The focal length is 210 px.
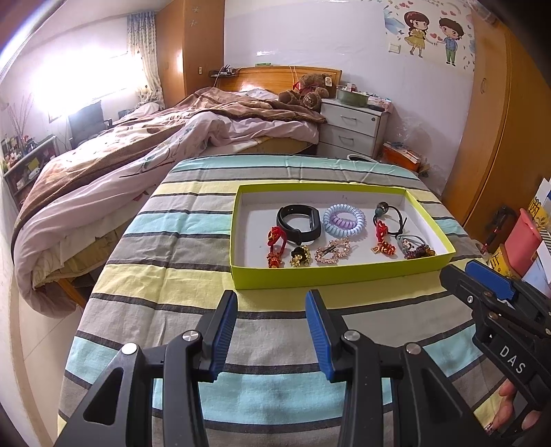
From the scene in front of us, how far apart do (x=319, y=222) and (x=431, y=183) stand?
1.66 meters

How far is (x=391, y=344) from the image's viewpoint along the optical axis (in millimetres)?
156

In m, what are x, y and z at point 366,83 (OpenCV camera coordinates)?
(0.728, -1.231, 1.193)

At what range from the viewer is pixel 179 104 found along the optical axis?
167.0cm

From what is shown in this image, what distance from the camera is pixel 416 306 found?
184 mm

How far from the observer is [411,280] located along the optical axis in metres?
0.21

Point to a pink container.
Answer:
[523, 240]

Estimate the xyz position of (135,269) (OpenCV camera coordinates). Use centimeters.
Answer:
(-15.7, 3.2, 20.3)

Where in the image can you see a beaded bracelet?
[418, 252]

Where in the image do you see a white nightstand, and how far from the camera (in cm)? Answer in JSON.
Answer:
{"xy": [354, 127], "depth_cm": 109.4}

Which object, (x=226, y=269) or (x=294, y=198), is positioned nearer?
(x=226, y=269)

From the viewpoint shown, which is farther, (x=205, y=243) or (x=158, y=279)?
(x=205, y=243)

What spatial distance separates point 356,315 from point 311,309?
0.10 meters

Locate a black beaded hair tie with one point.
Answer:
[391, 213]

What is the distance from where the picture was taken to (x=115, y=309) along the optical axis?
16.4cm

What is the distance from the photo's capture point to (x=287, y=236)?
0.24m

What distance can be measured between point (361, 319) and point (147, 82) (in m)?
3.05

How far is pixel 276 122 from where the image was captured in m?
1.01

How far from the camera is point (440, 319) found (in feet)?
0.55

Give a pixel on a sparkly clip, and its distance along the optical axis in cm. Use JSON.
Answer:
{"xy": [332, 249], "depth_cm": 23.2}

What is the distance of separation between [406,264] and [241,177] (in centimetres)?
30.3

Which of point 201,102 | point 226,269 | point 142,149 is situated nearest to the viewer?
point 226,269

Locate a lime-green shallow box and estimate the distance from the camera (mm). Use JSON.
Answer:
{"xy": [323, 275], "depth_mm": 191}
